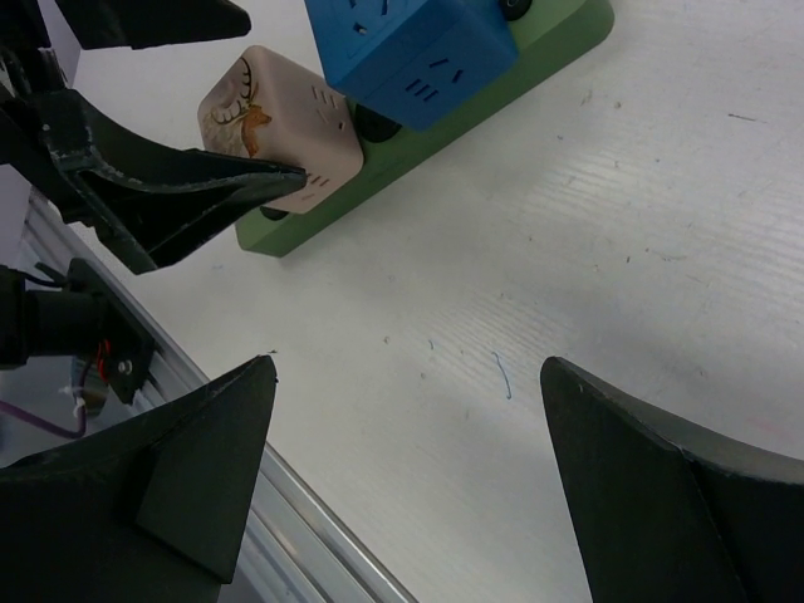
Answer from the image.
(1) To open up the sideways distance to the green socket strip, should the arm shift left or right as seen by the wrist camera?
A) right
B) left
Solution: B)
(2) Setting something down next to the green socket strip but not between the blue cube socket and the green socket strip, which side of the green socket strip should it go, left or right?
A) left
B) right
Solution: B)
